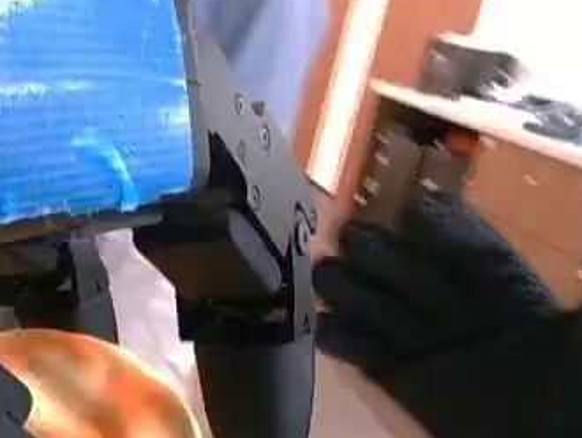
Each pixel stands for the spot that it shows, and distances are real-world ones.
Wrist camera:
dist the point at (529, 188) to the point at (524, 80) = 0.62 m
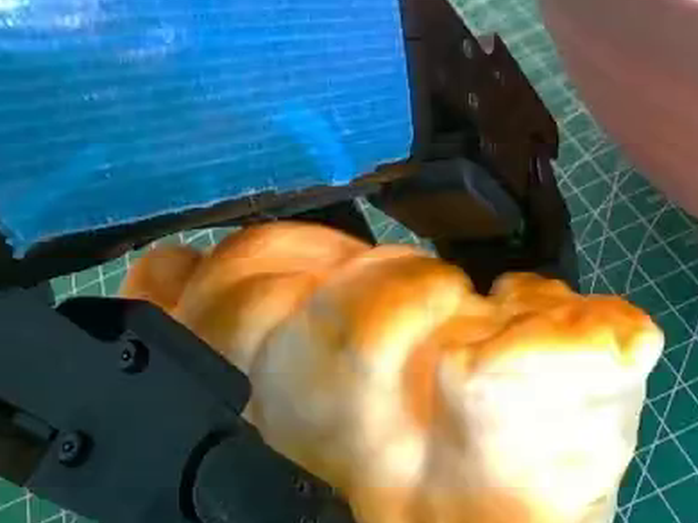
dist the point at (462, 4) to the point at (575, 222) = 0.12 m
